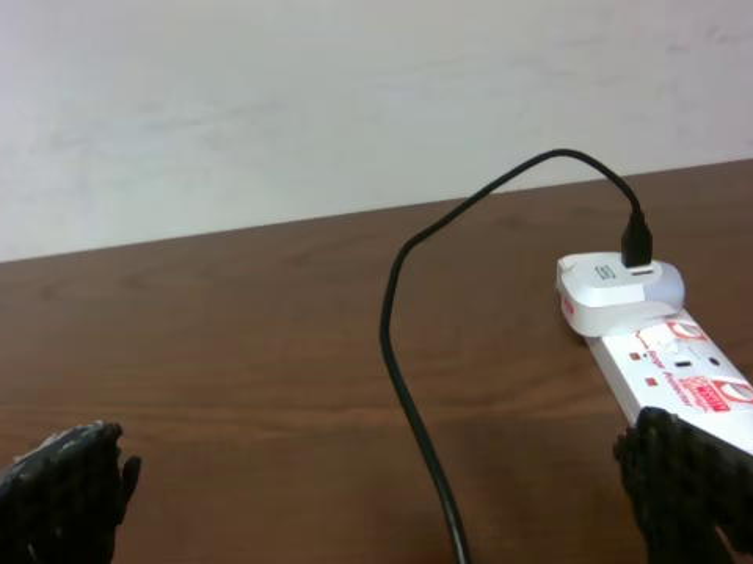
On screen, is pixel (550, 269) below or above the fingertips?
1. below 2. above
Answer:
2
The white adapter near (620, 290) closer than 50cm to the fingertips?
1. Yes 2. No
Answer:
1
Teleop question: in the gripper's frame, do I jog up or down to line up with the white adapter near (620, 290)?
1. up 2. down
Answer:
2
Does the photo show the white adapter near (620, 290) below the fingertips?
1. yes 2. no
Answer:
2
